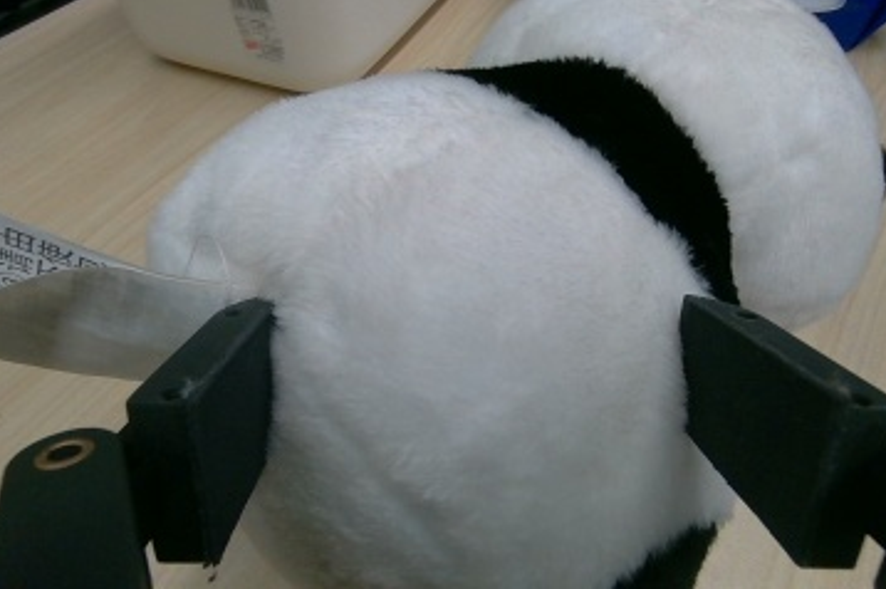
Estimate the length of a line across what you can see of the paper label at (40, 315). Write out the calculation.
Actual span ≈ 2.3 cm
Opposite edges: (24, 363), (65, 244)
Apparent span = sqrt((65 - 24)^2 + (363 - 244)^2) = 126 px
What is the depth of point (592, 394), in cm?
8.3
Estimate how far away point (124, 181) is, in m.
0.283
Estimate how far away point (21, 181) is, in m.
0.289
